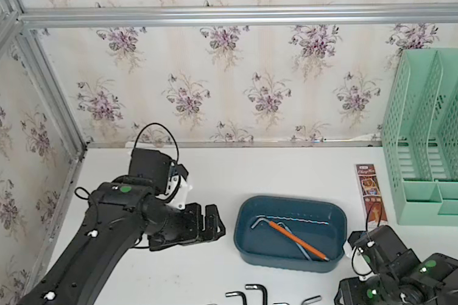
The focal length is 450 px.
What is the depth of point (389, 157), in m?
1.190
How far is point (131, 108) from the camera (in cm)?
117.6
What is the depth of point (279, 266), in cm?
98.6
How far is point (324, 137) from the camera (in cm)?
127.1
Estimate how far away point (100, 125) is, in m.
1.216
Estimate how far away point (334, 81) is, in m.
1.137
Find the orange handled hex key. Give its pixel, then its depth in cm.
(273, 223), 105.0 cm
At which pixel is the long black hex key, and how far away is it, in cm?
(265, 290), 94.5 cm
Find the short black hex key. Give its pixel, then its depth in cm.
(241, 294), 94.5 cm
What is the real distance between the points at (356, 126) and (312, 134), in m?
0.125
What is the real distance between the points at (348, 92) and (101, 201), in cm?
75.7
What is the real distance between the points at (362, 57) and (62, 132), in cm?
80.9
